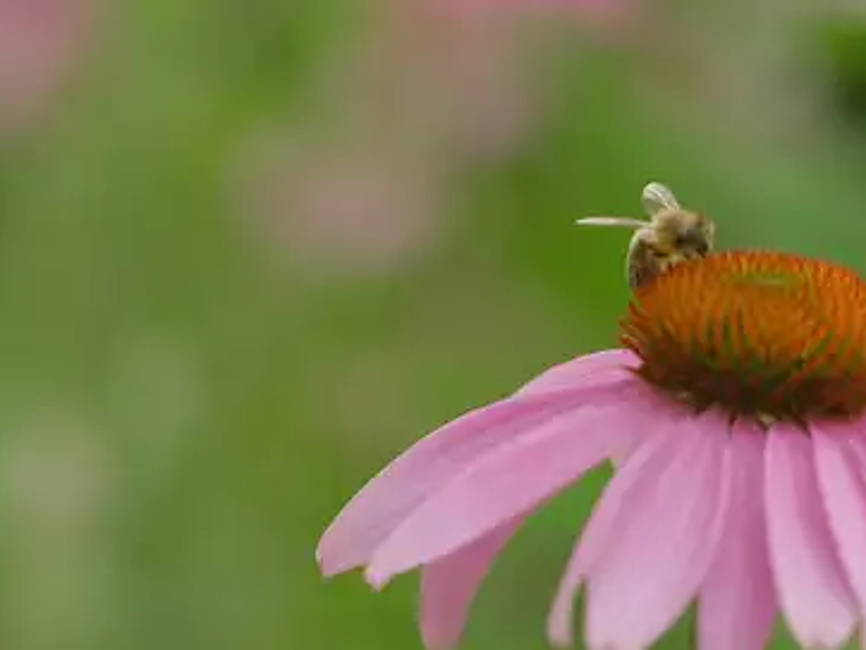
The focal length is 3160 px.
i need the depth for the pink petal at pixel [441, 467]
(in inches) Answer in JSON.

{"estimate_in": 11.4}

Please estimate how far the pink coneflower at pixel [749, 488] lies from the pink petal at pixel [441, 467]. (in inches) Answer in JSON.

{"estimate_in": 1.1}

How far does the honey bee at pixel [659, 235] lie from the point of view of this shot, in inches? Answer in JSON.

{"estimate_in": 13.7}

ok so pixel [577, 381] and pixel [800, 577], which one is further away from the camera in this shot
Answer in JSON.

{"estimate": "pixel [577, 381]"}

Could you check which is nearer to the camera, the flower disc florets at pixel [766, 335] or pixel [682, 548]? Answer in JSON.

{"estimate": "pixel [682, 548]"}

